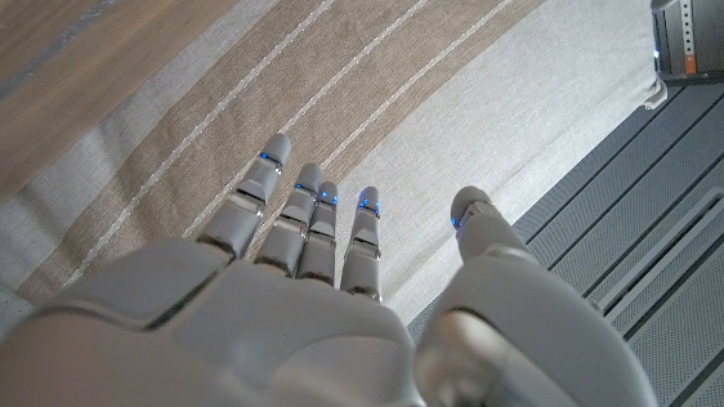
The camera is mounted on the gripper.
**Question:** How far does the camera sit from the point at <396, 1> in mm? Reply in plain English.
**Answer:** The point at <396, 1> sits about 618 mm away.

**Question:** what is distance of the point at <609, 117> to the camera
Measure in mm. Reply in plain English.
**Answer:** Its depth is about 906 mm.

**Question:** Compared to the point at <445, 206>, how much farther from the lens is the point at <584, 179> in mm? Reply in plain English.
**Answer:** By about 917 mm.

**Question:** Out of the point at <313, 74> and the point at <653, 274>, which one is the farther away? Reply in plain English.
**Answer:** The more distant is the point at <653, 274>.

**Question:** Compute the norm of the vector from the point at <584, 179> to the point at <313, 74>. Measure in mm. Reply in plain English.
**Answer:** 1770 mm

